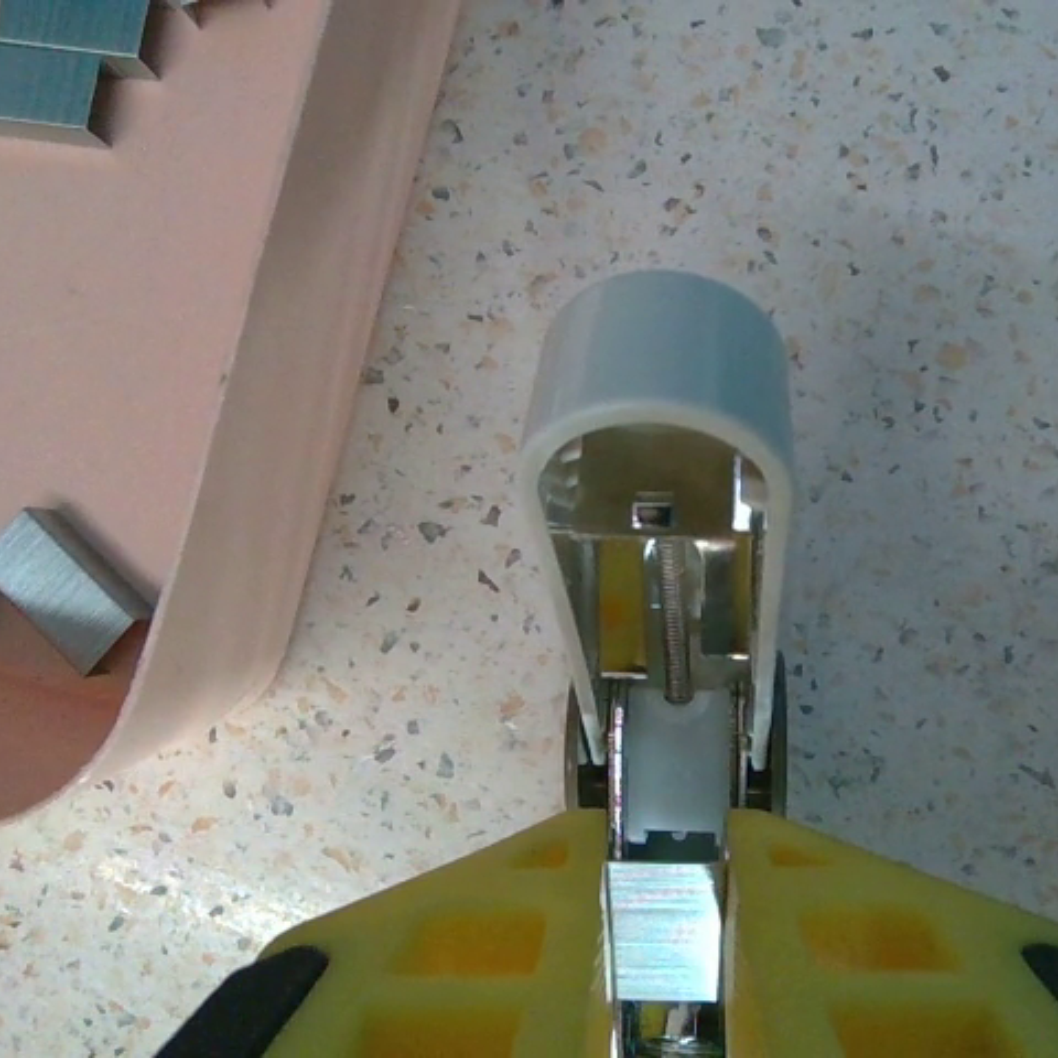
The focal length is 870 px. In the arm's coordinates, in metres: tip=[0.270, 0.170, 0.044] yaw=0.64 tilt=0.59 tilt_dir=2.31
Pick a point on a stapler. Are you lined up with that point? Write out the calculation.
Stapler: at (668, 920)
Spot straight below the gripper: (674, 837)
Offset right in the image ≈ -0.001 m
Offset up in the image ≈ -0.008 m
Image right, in the arm's axes = (cos(yaw), sin(yaw)) = (cos(0.64), sin(0.64)) = (0.802, 0.597)
Image up, in the arm's axes = (-sin(yaw), cos(yaw)) = (-0.597, 0.802)
Move = offset right × image right + offset up × image up = -0.001 × (0.802, 0.597) + (-0.008) × (-0.597, 0.802) = (0.004, -0.007) m
New position = tip + move = (0.270, 0.170) + (0.004, -0.007) = (0.274, 0.163) m
Distance to move = √(0.004² + (-0.007)²) = 0.008 m
Lined up (within 0.02 m)? 0.008 < 0.02, so yes
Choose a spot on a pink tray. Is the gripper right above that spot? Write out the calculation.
Pink tray: at (164, 292)
Spot straight below the gripper: (674, 837)
Offset right in the image ≈ -0.083 m
Offset up in the image ≈ 0.081 m
Image right, in the arm's axes = (cos(yaw), sin(yaw)) = (cos(0.64), sin(0.64)) = (0.802, 0.597)
Image up, in the arm's axes = (-sin(yaw), cos(yaw)) = (-0.597, 0.802)
Move = offset right × image right + offset up × image up = -0.083 × (0.802, 0.597) + 0.081 × (-0.597, 0.802) = (-0.115, 0.015) m
New position = tip + move = (0.270, 0.170) + (-0.115, 0.015) = (0.155, 0.185) m
Distance to move = √((-0.115)² + 0.015²) = 0.116 m
Lined up (within 0.02 m)? 0.116 ≥ 0.02, so no
